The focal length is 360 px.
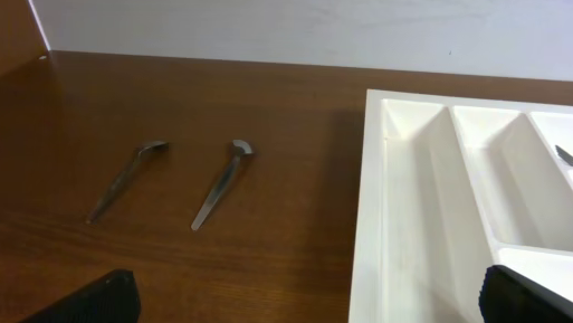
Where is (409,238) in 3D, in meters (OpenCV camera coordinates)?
(0.108, 0.067, 0.310)

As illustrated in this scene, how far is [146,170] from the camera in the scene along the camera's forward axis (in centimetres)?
39.4

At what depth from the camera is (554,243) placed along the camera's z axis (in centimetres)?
28.0

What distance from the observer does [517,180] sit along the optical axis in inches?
13.90

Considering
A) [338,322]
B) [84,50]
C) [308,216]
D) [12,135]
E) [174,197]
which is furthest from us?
[84,50]

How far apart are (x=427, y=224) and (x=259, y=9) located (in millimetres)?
422

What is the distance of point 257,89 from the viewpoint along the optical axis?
537mm

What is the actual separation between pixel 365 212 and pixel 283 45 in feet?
1.350

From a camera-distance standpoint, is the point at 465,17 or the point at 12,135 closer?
the point at 12,135

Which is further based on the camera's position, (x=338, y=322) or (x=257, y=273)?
(x=257, y=273)

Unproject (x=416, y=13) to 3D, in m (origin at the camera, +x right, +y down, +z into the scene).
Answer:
(0.196, -0.223, 0.531)

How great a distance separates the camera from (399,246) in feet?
0.998

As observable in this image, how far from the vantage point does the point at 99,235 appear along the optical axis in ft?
1.065

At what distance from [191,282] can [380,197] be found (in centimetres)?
15.8

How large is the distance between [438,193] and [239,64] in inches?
15.80

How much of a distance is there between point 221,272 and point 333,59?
0.420 meters

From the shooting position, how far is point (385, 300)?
26.5 cm

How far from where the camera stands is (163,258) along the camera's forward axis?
301mm

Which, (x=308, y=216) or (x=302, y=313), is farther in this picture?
(x=308, y=216)

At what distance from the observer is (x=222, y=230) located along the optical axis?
12.73 inches

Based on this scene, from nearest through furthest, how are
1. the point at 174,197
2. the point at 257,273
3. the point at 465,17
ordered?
the point at 257,273
the point at 174,197
the point at 465,17

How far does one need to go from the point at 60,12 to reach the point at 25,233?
1.544 ft

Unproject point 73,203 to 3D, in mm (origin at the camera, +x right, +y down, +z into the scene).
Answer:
(-201, 40, 358)
